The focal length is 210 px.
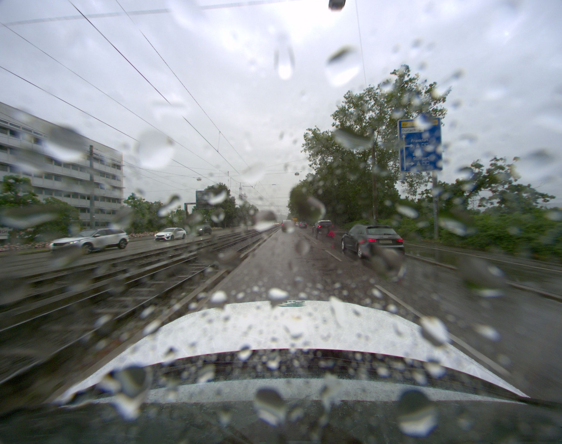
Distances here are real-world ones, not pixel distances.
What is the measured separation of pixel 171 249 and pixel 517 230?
17.4 m

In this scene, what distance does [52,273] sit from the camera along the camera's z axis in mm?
7621

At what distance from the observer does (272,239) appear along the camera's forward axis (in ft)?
55.4

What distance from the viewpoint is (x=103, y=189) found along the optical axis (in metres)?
58.6

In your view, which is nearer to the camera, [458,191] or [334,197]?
[458,191]

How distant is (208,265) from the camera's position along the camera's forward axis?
28.3 ft

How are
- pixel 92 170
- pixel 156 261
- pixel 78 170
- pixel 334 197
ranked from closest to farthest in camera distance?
pixel 156 261 → pixel 92 170 → pixel 334 197 → pixel 78 170

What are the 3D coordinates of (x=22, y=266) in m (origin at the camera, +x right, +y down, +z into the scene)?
(-11.77, 2.02, 9.43)

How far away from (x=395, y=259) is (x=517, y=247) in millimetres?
5696

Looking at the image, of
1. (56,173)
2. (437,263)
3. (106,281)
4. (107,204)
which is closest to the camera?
(106,281)

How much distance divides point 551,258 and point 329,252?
7674mm

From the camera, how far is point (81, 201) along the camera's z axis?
2073 inches

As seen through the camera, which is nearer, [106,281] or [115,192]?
[106,281]

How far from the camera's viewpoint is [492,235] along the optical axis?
9.70m

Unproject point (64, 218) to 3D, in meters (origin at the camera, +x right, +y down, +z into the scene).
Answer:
(-35.73, -0.32, 34.01)

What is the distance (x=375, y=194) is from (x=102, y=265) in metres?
22.8

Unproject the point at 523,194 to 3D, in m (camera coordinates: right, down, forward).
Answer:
(21.23, -2.33, 18.74)

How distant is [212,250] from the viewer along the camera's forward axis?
12.2 metres

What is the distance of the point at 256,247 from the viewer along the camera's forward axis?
11858mm

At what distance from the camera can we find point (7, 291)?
552 centimetres

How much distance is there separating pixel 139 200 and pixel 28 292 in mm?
30717

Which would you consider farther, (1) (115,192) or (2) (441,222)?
(1) (115,192)

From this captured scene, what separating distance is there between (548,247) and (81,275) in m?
16.6
